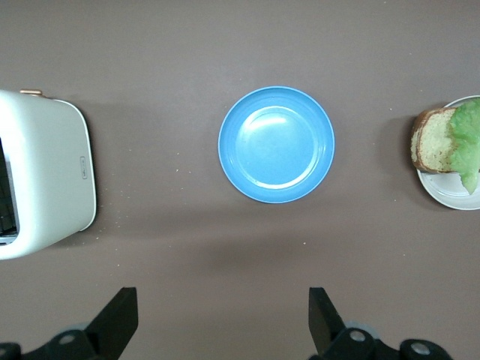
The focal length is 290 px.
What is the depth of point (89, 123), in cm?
51.2
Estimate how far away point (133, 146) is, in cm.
51.8
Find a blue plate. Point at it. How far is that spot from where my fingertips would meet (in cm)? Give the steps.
Where the fingertips would meet: at (224, 293), depth ≈ 16.4 cm
Blue plate: at (277, 139), depth ≈ 50.8 cm
Ahead = object depth - fingertip depth = 50.8 - 16.4 = 34.4 cm
Right of the fingertips ≈ 7.2 cm
Down from the fingertips ≈ -13.9 cm
Distance = √(ahead² + right² + down²) = √(34.4² + 7.2² + (-13.9)²) = 37.8 cm
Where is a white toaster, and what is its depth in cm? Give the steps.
Pixel: (47, 181)
Opposite edges: (47, 245), (48, 98)
Apparent size = √((48 - 47)² + (245 - 98)²) = 147 px
True size ≈ 21.6 cm
Distance = focal length · true size / apparent size = 290 · 21.6 / 147 = 42.6 cm
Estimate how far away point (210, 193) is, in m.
0.531
